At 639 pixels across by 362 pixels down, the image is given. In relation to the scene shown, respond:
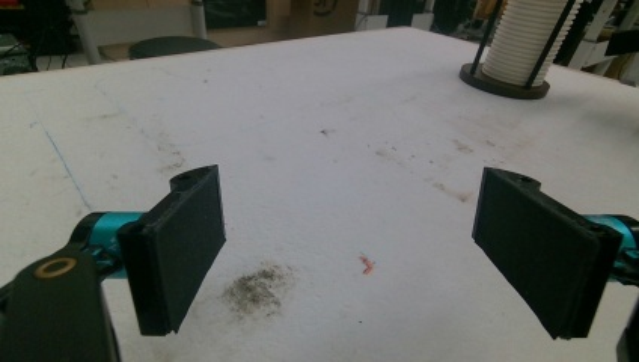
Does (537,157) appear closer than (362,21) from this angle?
Yes

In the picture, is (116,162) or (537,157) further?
(537,157)

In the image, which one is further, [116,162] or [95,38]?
[95,38]

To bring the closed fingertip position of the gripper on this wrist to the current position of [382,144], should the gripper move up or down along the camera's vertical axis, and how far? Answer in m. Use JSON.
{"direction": "up", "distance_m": 0.037}

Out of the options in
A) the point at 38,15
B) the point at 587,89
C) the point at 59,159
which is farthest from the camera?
the point at 38,15

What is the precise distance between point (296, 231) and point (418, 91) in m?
0.269

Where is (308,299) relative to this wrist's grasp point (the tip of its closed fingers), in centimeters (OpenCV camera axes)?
(-1.5, 4.5, 3.0)

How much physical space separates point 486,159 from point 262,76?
0.246m

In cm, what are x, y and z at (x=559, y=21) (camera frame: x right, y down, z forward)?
(25.4, -16.8, 34.3)

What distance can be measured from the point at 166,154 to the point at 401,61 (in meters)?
0.367

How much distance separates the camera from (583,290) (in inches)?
2.49

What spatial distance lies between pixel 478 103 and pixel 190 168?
311mm

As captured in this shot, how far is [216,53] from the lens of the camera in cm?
42.2

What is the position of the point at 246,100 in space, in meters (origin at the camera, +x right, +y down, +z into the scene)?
(-0.070, -0.077, 0.311)

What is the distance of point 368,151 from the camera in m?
0.253

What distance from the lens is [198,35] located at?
174.2cm

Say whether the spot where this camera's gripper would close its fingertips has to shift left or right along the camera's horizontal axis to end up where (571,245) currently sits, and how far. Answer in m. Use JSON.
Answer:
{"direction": "right", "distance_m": 0.040}

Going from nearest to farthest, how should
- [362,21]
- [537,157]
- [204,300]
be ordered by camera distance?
1. [204,300]
2. [537,157]
3. [362,21]

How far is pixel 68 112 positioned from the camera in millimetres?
261

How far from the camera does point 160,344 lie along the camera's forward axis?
122 millimetres

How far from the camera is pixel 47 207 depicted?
0.173m

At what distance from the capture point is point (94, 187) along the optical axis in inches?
7.48

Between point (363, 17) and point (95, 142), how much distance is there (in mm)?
2216

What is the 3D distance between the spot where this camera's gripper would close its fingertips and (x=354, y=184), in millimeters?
104

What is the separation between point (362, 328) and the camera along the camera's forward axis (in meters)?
0.135

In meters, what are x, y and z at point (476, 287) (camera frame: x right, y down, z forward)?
(0.076, 0.051, 0.157)

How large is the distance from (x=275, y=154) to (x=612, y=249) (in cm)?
20.1
